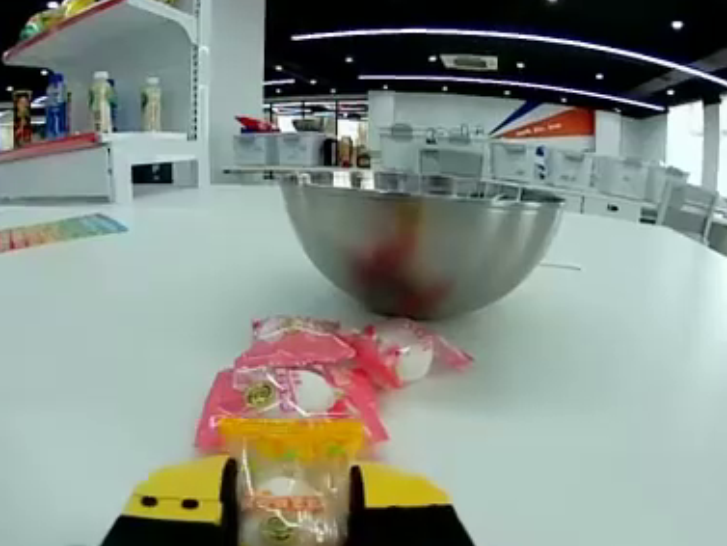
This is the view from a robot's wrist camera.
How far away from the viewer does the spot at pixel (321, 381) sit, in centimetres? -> about 16.3 centimeters
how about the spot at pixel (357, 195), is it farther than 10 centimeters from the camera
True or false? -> true
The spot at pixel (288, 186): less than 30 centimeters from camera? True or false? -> true
